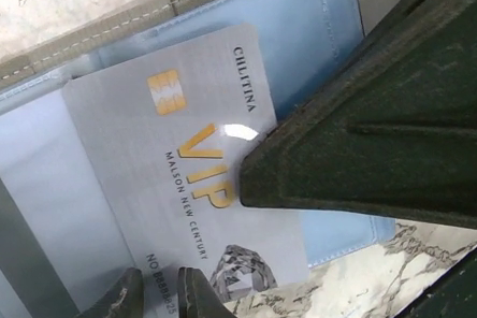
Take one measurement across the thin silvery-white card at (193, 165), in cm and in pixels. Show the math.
Physical size ≈ 7.9 cm
Edge pixels: (155, 51), (233, 286)
Size in pixels = √((233 − 155)² + (286 − 51)²) = 248 px
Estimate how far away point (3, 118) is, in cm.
11.9
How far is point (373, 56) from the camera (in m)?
0.112
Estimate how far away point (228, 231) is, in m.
0.151
